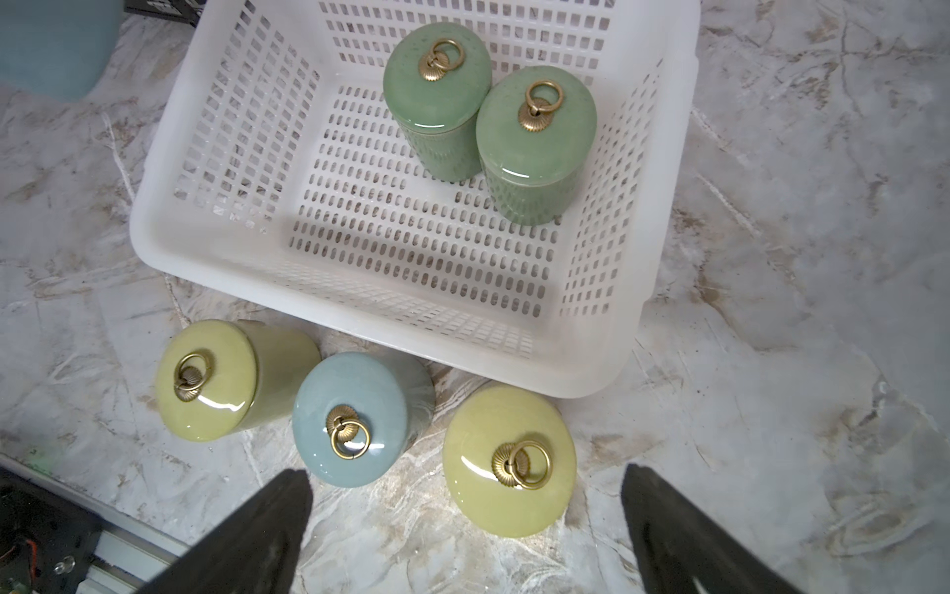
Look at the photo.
* **the white perforated basket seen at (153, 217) left-right relation to gripper:** left
* **remaining stroke from the jaw tips to the white perforated basket:** 17.0 centimetres
